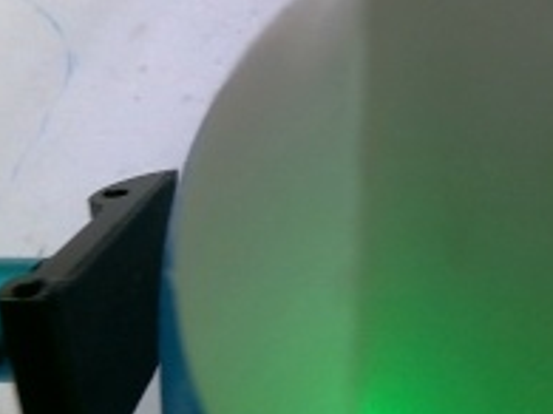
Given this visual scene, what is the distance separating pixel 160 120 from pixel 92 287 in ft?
0.528

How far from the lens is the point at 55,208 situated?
0.235m

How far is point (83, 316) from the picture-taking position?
0.083 metres

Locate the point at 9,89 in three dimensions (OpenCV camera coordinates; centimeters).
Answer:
(-10.0, -4.5, 25.1)

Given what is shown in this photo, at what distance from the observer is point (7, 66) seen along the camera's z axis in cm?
25.4

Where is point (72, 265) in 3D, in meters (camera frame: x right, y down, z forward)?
(-0.026, 0.008, 0.085)

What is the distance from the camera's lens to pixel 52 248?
0.758ft

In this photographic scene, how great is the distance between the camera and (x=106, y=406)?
0.087 meters

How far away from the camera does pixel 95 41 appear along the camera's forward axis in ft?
0.829

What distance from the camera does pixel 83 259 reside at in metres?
0.086

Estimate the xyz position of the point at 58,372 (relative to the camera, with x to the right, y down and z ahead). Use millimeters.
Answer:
(-26, 20, 81)

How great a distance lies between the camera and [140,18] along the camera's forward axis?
0.253 m

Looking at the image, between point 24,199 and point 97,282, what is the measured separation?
0.540 feet

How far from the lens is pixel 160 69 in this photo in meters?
0.245
